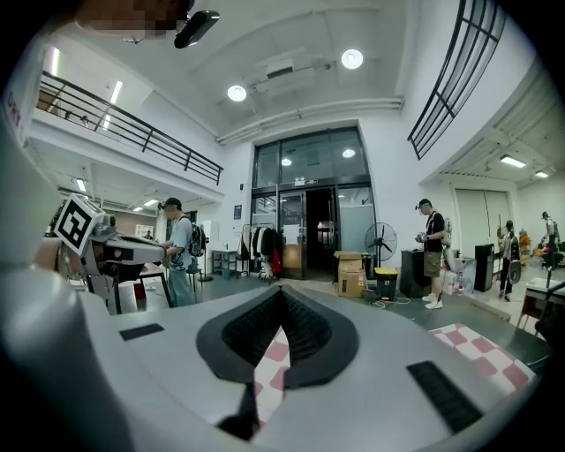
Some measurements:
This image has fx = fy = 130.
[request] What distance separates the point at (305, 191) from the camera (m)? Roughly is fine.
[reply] Roughly 3.70 m.
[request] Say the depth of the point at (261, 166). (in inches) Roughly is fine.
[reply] Roughly 177 in.
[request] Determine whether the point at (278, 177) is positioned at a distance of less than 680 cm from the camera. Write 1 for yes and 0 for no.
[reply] 1
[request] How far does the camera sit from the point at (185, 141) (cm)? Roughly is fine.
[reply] Roughly 316 cm.
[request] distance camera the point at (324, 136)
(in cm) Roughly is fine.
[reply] Roughly 378 cm.
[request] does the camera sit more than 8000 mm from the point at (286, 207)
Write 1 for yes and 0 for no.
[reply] 0
